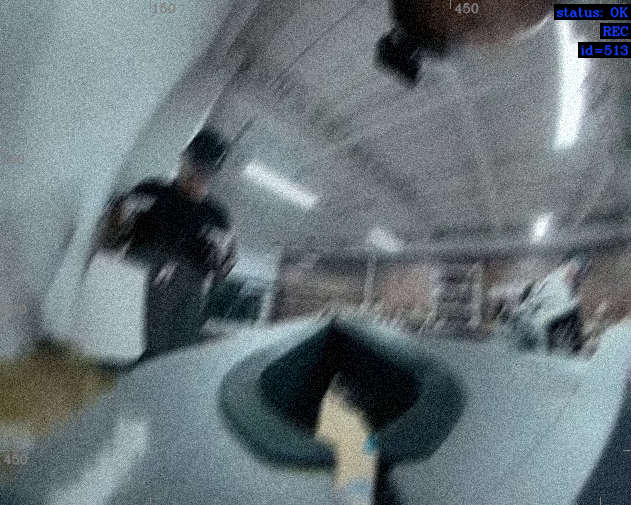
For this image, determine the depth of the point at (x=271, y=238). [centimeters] 499 cm.
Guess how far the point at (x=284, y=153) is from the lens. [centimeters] 279 cm.
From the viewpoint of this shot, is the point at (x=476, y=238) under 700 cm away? Yep.
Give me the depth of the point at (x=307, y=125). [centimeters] 195 cm.
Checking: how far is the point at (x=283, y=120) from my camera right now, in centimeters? 176 cm.
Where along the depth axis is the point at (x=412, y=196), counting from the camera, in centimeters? 326 cm.
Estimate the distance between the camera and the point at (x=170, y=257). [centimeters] 58 cm.
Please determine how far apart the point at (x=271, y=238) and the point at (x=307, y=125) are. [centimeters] 337 cm.
